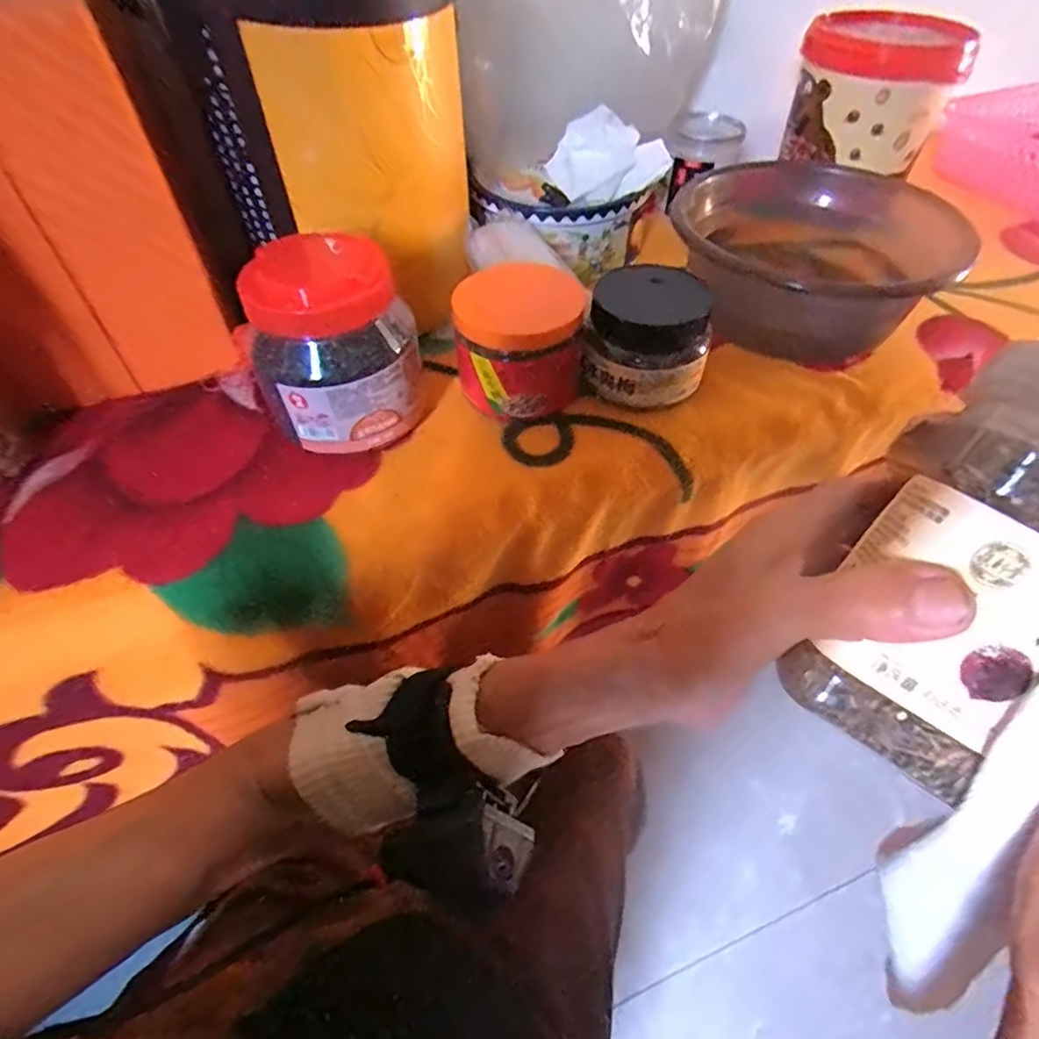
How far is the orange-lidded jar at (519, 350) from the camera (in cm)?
46.1
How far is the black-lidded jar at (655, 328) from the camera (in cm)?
46.1
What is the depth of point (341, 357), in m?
0.37
